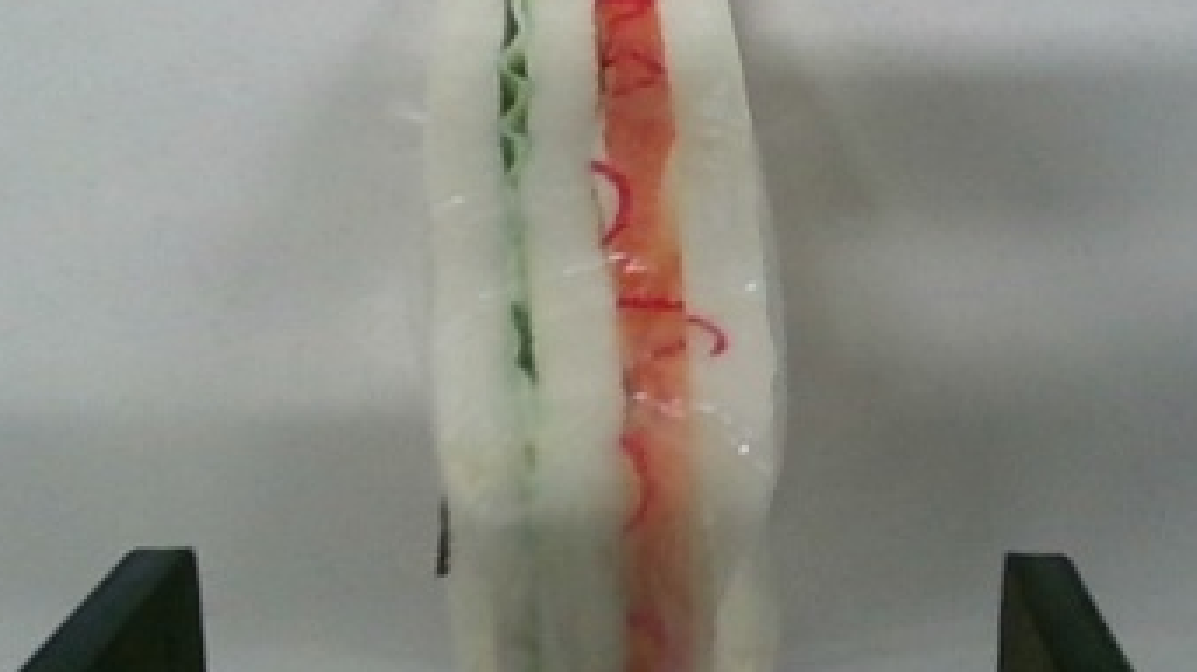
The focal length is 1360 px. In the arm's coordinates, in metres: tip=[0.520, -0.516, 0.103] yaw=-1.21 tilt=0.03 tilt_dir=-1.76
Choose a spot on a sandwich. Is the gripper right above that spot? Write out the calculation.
Sandwich: at (610, 369)
Going straight down, the gripper lands at: (617, 518)
Error right in the picture ≈ -0.001 m
Error up in the picture ≈ 0.017 m
Picture right, in the arm's axes = (cos(yaw), sin(yaw)) = (cos(-1.21), sin(-1.21)) = (0.353, -0.936)
Picture up, in the arm's axes = (-sin(yaw), cos(yaw)) = (0.936, 0.353)
Move = error right × picture right + error up × picture up = -0.001 × (0.353, -0.936) + 0.017 × (0.936, 0.353) = (0.016, 0.007) m
New position = tip + move = (0.520, -0.516) + (0.016, 0.007) = (0.536, -0.509) m
Distance to move = √(0.016² + 0.007²) = 0.017 m
Lined up (within 0.02 m)? 0.017 < 0.02, so yes
